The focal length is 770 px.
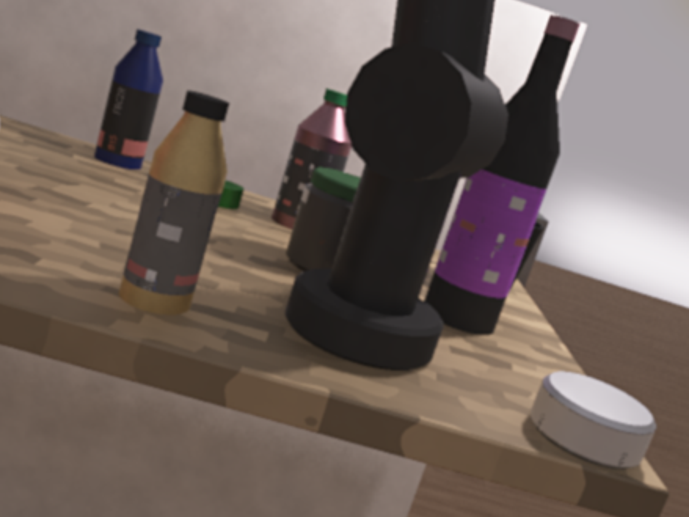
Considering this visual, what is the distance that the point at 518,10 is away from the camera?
43.18 inches

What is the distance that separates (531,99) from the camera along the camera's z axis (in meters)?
0.687

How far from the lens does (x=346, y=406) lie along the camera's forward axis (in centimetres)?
50.7

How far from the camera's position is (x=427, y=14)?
0.537 meters

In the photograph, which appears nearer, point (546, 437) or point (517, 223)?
point (546, 437)

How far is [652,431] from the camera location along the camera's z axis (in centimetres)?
52.7

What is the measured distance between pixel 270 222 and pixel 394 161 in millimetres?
388

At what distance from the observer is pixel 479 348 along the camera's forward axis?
0.692 m

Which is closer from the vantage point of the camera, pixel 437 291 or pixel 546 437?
pixel 546 437

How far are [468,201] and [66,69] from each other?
70.7 cm

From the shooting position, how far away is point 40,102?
114.7 centimetres

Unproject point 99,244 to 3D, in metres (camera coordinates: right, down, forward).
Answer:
(-0.205, -0.012, 0.652)

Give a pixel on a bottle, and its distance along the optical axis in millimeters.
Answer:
[311,153], 882 millimeters

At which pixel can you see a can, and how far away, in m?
(592, 420), 0.514 m

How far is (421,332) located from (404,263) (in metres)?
0.054

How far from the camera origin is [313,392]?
19.89 inches

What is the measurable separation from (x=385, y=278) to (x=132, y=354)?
18.9 cm

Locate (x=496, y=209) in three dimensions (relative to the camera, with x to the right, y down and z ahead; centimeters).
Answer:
(14.0, -4.5, 69.5)
